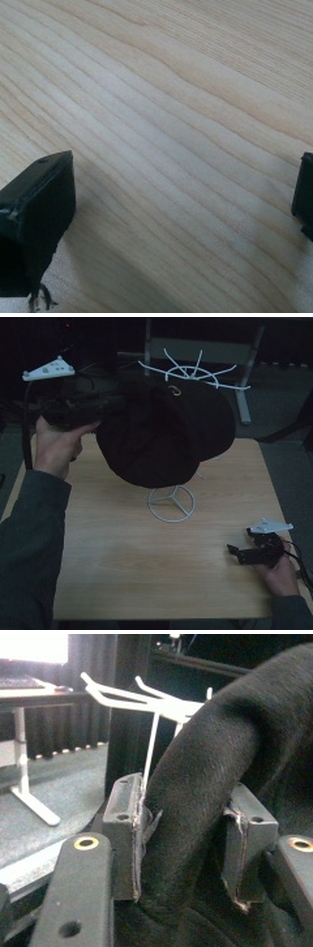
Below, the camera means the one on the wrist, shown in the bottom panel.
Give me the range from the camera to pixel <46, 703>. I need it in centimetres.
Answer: 109.2 cm.
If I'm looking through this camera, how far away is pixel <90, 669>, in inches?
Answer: 87.0 in.
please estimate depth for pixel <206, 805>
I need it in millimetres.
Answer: 90 mm.
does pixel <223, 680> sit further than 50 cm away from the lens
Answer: yes
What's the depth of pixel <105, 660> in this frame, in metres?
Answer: Pixel <105, 660> sits about 2.283 m away.
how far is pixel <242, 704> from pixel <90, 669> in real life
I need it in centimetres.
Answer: I get 236.1 cm.
